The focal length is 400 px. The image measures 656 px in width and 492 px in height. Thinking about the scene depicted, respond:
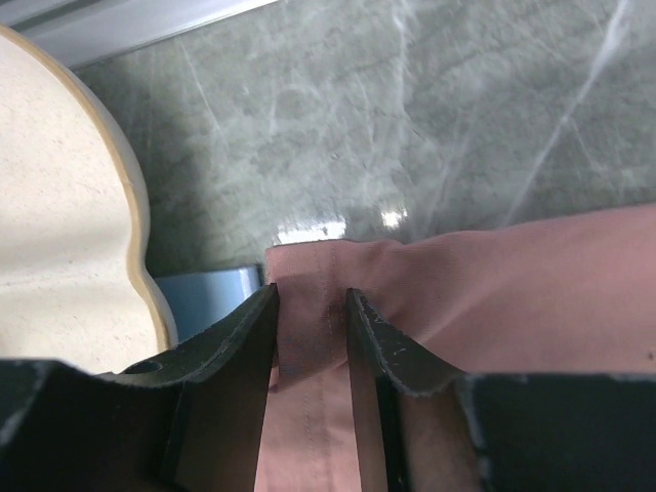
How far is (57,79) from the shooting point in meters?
0.14

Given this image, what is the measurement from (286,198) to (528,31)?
0.327 feet

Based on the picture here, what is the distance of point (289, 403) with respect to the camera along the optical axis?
16.3 cm

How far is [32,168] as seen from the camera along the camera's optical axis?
170mm

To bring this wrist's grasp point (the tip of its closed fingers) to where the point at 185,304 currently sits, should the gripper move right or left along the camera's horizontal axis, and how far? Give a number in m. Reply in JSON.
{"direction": "left", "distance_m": 0.053}

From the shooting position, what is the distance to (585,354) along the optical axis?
5.29 inches

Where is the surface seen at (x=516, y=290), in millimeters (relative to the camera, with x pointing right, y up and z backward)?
(65, -14, -136)

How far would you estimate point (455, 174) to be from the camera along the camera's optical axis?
0.14 meters

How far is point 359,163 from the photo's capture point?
147mm

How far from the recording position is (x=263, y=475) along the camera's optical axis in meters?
0.17

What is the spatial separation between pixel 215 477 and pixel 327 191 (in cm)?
10.2

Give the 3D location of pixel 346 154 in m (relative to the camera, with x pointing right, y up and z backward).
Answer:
(0.007, 0.035, -0.148)

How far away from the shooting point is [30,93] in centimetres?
16.1

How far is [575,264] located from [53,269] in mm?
182

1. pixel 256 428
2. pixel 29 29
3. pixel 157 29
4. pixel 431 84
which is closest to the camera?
pixel 256 428

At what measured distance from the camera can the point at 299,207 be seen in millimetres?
155

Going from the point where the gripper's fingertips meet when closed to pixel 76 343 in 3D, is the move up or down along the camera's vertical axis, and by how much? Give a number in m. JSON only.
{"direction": "down", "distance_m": 0.024}

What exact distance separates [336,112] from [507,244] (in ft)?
0.25

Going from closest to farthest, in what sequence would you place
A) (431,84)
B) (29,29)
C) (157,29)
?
(431,84) < (157,29) < (29,29)

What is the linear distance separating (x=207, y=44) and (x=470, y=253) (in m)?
0.13

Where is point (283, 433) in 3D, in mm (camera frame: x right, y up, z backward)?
(-18, -76, -165)

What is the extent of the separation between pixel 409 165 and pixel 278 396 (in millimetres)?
104

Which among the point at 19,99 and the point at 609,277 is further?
the point at 19,99

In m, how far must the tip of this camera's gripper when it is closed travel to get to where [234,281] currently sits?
0.03

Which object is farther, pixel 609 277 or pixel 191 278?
pixel 191 278

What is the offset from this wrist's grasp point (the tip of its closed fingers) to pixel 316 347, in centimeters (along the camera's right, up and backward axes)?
(0.2, -2.0, -0.4)

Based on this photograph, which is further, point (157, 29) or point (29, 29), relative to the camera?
point (29, 29)
